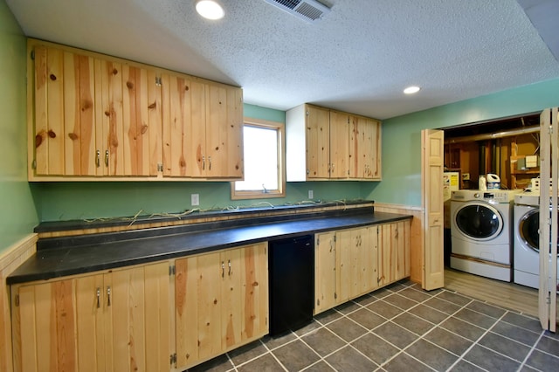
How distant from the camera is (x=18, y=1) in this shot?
1.22 metres

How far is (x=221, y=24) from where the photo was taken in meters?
1.40

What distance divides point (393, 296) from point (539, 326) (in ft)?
4.03

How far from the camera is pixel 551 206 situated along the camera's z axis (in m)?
2.01

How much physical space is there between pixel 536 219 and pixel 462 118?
1.63 m

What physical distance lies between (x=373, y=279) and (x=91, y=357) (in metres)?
2.67

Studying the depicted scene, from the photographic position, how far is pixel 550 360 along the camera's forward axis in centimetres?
174

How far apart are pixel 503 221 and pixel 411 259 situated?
4.30 ft

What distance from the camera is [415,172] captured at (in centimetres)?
323

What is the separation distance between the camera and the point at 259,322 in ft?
6.42

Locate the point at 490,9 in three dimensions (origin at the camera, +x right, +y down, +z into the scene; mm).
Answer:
(1193, -1000, 1295)

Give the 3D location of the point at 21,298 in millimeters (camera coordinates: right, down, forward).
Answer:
(-1333, 580, 1183)

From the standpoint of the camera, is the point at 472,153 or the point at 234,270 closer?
the point at 234,270

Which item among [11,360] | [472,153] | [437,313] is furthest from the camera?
[472,153]

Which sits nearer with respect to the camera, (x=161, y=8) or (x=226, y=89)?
(x=161, y=8)

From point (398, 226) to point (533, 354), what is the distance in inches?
60.3

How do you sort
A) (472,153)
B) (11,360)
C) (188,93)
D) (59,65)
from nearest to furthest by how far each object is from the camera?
(11,360)
(59,65)
(188,93)
(472,153)

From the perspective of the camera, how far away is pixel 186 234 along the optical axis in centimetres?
208

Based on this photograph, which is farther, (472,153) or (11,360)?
(472,153)

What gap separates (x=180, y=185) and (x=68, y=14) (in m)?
1.43

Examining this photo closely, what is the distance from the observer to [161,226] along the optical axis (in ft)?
6.70

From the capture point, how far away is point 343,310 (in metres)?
2.49

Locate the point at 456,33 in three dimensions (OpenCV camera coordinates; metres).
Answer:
(1.17, -1.00, 1.51)
